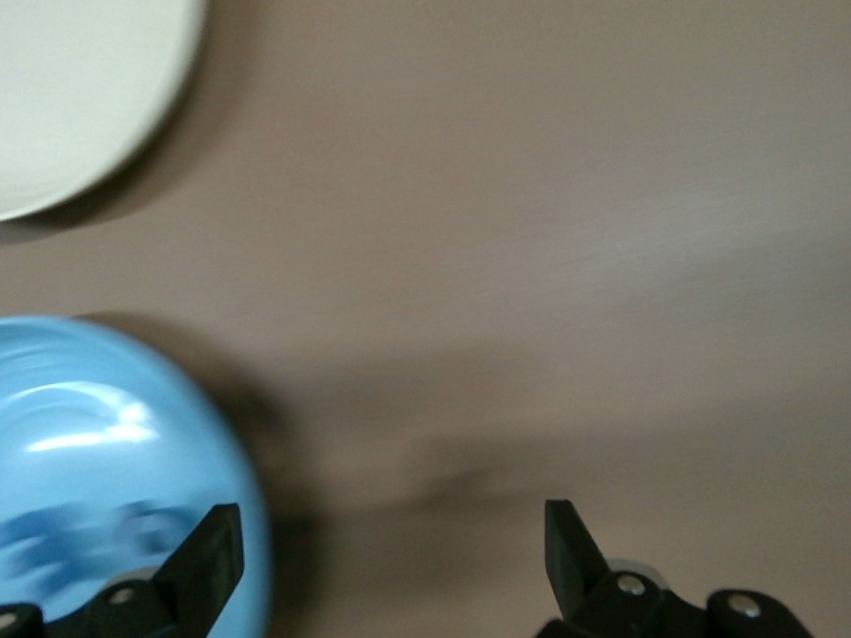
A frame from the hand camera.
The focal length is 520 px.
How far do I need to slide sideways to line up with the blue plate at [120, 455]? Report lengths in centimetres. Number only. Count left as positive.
12.0
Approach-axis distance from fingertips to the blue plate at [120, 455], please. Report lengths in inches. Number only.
2.2
